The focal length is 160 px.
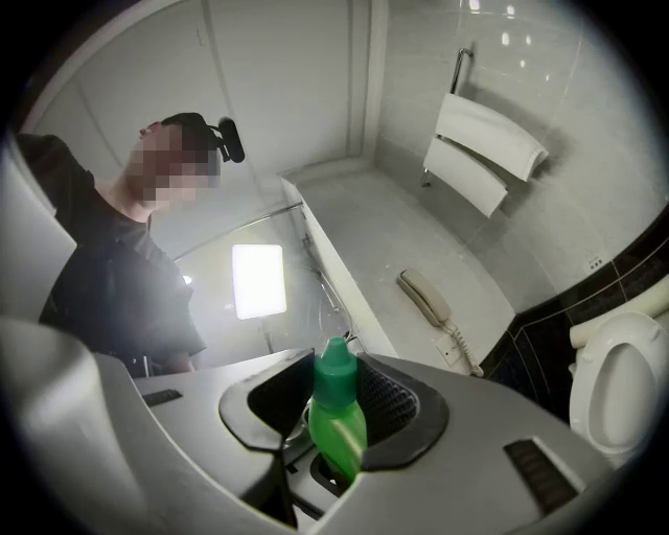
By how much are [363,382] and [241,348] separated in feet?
4.427

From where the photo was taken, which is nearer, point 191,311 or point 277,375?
point 277,375

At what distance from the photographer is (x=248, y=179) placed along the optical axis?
2.518 ft

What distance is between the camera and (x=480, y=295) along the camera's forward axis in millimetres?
508

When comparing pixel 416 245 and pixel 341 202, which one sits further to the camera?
pixel 341 202

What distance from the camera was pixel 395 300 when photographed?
51.6cm

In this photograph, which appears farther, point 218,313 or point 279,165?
point 218,313

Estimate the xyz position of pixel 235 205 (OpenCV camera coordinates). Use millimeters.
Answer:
(-629, -399, 851)

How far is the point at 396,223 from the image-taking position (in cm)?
70.0

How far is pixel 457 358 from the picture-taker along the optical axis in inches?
15.65

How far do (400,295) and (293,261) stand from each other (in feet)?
3.093

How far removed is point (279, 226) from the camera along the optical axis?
113.6cm

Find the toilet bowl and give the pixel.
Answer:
(616, 397)

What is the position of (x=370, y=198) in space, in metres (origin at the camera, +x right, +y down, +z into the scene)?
(0.184, -0.383, 0.797)

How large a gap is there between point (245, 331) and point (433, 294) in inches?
51.66

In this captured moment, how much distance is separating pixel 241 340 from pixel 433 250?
141.9 centimetres

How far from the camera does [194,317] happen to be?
119.7 centimetres

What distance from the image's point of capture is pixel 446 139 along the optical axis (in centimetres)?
43.1
